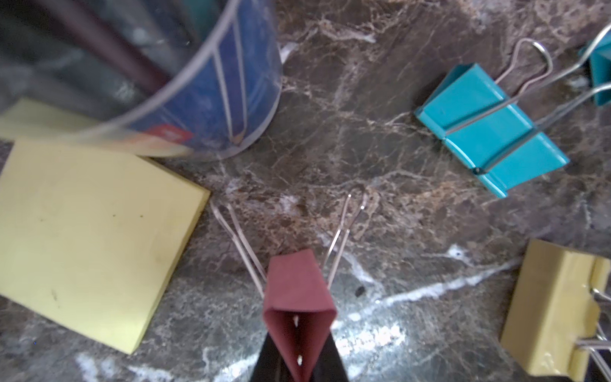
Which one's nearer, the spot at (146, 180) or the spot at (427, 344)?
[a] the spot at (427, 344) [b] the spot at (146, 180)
b
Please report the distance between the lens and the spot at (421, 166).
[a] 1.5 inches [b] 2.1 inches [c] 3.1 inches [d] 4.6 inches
d
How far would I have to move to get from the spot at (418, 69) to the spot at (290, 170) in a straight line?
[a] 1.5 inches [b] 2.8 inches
b
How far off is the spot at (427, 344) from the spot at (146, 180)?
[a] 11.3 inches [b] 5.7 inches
b
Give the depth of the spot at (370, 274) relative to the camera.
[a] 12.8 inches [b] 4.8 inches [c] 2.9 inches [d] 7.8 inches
b
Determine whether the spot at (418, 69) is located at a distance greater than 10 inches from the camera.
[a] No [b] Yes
a
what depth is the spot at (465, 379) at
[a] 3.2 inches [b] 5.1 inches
b
